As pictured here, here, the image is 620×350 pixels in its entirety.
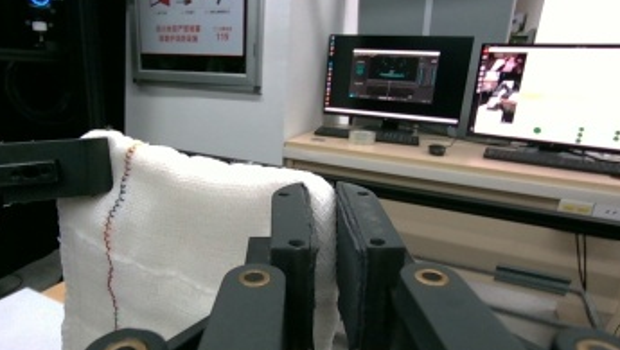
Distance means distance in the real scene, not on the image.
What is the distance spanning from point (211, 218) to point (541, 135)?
166.0 cm

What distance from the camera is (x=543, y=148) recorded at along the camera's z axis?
1.551 metres

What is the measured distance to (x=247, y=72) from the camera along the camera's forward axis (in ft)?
4.957

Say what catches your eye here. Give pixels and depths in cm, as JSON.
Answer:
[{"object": "cloth", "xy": [178, 245], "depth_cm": 14.1}]

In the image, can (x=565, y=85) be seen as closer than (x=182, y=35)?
Yes

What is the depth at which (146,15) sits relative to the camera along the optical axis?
5.311ft

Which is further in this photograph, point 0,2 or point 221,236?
point 0,2

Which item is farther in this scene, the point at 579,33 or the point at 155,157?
the point at 579,33

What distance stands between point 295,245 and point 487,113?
1.691 metres

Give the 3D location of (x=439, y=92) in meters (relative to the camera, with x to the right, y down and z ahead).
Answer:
(0.540, -0.346, 1.688)

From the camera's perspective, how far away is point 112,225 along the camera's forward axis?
156 mm

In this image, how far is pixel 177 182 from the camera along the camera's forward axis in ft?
0.465

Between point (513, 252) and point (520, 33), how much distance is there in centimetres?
253.7

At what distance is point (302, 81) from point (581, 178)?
1.023 metres

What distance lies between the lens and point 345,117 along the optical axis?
6.412ft

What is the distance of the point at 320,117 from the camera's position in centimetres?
189.2

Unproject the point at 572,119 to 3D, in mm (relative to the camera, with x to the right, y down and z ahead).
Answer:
(937, -199, 1459)

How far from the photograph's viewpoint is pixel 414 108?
1.744 meters
